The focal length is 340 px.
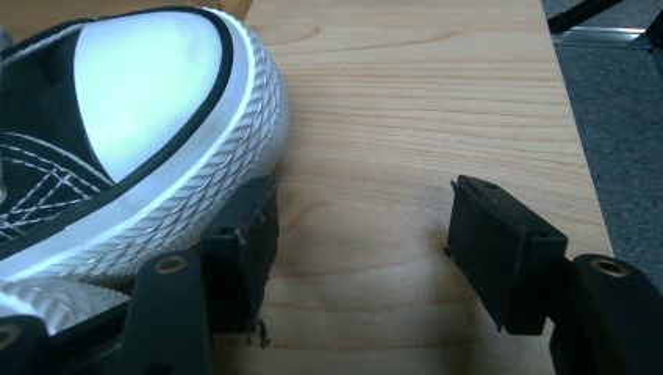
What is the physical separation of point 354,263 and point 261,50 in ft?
0.23

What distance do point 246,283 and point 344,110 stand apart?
91mm

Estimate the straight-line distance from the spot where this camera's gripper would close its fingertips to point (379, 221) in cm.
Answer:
0.9

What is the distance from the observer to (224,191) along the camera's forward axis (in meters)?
0.09

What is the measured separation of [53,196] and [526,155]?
0.14 meters

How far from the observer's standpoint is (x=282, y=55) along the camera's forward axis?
0.16 meters

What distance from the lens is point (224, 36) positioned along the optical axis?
9.3 cm

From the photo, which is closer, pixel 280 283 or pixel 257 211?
pixel 257 211

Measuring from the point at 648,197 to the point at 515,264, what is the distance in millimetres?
933

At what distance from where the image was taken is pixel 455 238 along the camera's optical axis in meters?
0.09

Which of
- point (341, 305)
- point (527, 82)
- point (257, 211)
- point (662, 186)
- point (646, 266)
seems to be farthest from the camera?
point (662, 186)

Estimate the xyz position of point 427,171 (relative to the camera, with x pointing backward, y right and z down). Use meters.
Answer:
(-0.122, 0.035, -0.006)

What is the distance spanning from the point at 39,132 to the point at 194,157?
35 millimetres

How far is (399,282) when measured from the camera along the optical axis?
0.10 m

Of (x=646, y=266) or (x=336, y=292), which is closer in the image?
(x=336, y=292)

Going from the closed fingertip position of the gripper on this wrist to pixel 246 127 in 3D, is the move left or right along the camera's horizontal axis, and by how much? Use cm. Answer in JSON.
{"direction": "left", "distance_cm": 3.1}

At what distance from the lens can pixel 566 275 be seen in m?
0.07

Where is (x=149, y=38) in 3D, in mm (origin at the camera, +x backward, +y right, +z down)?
(-92, -50, -41)

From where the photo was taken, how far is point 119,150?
0.08m

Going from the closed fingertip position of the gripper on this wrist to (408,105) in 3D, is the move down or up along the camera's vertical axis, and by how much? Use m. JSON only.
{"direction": "up", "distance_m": 0.040}

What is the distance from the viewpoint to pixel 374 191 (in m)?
0.12

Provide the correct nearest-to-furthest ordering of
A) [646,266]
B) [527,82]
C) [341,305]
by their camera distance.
[341,305] < [527,82] < [646,266]

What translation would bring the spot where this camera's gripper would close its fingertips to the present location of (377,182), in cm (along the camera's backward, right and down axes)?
(-0.9, 0.8, -0.8)

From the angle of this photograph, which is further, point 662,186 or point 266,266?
point 662,186

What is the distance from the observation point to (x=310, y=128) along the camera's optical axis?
0.14 m

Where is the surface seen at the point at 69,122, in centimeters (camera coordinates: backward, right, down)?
(-8.1, -6.3, -1.5)

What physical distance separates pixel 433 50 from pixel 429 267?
103mm
